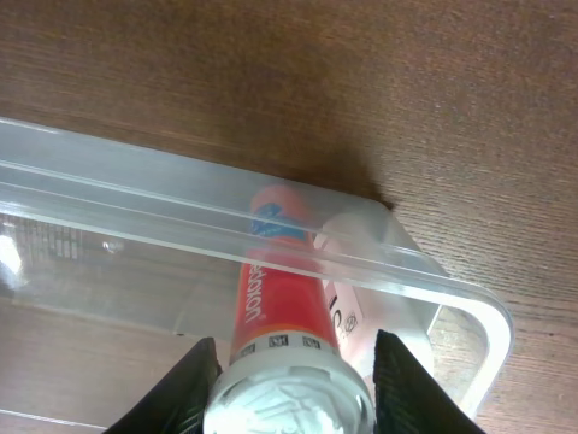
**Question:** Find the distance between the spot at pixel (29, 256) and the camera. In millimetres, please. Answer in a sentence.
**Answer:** The spot at pixel (29, 256) lies at roughly 220 mm from the camera.

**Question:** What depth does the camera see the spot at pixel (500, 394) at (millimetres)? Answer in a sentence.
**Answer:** The spot at pixel (500, 394) lies at roughly 263 mm from the camera.

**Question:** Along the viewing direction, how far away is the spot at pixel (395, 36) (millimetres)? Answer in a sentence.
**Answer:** Along the camera's viewing axis, the spot at pixel (395, 36) is 177 mm out.

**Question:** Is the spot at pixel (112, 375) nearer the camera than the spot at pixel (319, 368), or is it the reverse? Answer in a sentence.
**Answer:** From the camera's viewpoint, the closer of the spot at pixel (112, 375) and the spot at pixel (319, 368) is the spot at pixel (319, 368).

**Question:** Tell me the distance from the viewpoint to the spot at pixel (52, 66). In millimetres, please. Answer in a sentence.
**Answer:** The camera is separated from the spot at pixel (52, 66) by 181 mm.

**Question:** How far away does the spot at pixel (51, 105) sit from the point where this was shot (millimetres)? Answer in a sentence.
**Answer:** The distance between the lens and the spot at pixel (51, 105) is 188 mm.

